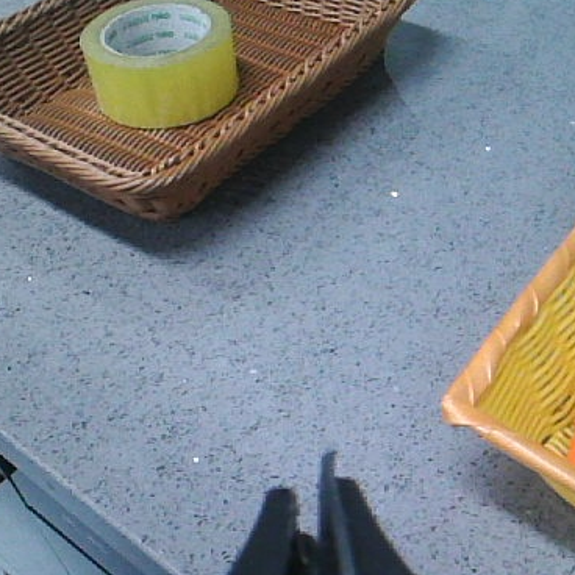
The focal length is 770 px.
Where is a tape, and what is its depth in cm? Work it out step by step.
Pixel: (167, 32)
Edges: (89, 73), (233, 51)
Span in pixels = √((233 − 89)² + (73 − 51)²) = 146 px
True span ≈ 10.4 cm
Depth = focal length × true span ÷ span in pixels = 770 × 10.4 ÷ 146 = 54.8 cm
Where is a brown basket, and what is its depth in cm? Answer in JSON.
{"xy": [14, 78], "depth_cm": 59.1}
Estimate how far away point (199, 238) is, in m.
0.508
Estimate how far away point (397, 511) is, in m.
0.369
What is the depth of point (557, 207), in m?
0.512
